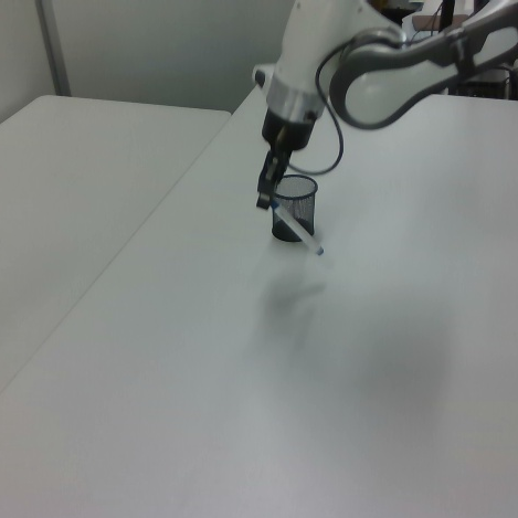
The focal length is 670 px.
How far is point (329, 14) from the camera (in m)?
0.863
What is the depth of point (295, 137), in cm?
99.0
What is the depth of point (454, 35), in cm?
78.7
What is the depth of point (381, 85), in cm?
81.7
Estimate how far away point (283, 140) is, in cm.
99.4
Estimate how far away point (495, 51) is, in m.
0.790
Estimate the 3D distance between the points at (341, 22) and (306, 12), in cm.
4.8
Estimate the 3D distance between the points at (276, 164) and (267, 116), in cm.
7.3
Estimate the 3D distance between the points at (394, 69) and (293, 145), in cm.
22.1
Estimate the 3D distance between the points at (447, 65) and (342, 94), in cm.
12.6
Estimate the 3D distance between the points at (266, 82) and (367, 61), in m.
0.198
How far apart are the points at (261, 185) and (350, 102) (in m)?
0.235
